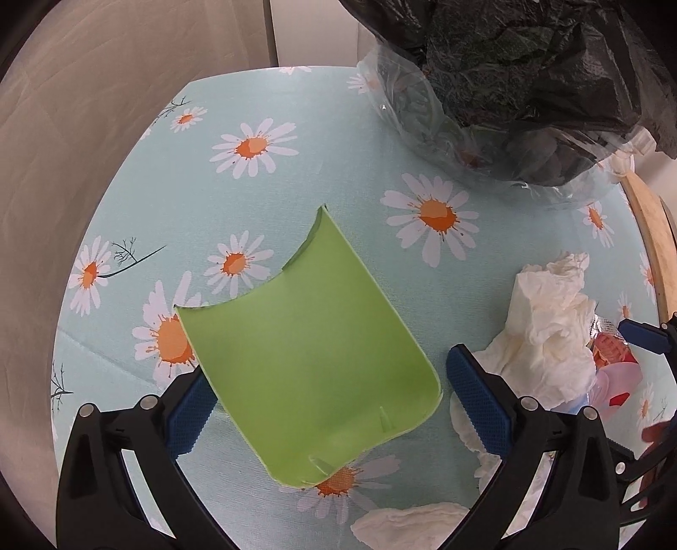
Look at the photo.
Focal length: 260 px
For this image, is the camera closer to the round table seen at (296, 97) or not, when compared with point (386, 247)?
no

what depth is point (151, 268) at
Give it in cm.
About 12.8 cm.

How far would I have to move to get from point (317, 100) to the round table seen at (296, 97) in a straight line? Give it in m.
About 0.020 m.

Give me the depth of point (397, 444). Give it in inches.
I'd say 3.8 in.

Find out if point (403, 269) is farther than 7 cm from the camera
yes

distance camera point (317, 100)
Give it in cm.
I'd estimate 18.3 cm.

